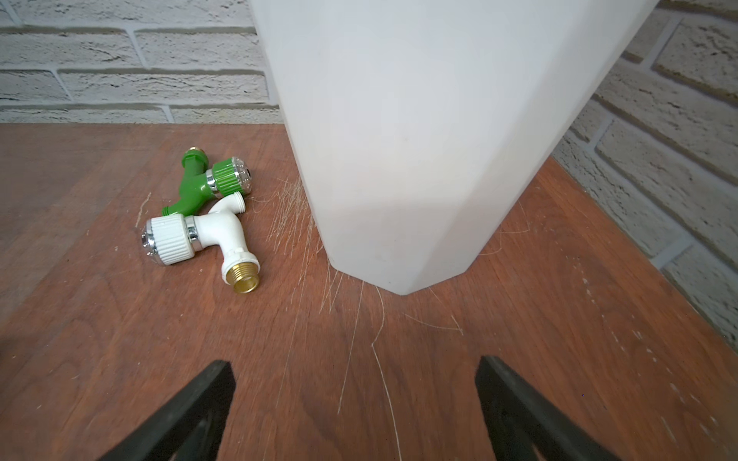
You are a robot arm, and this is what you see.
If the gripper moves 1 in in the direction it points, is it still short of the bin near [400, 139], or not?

yes

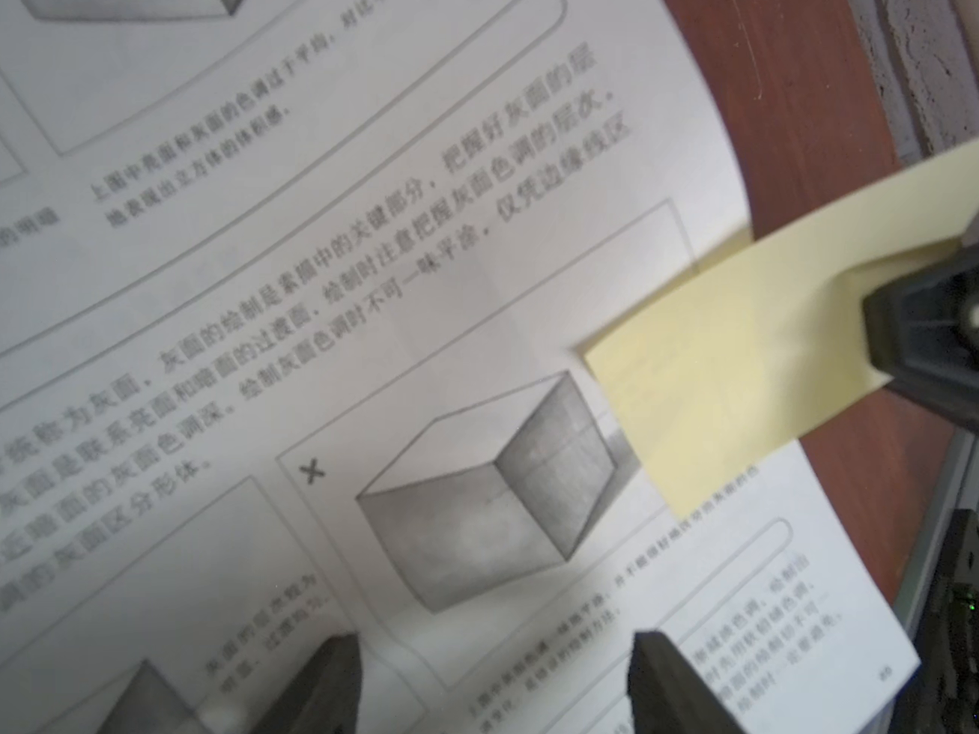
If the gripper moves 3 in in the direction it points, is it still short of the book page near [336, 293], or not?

no

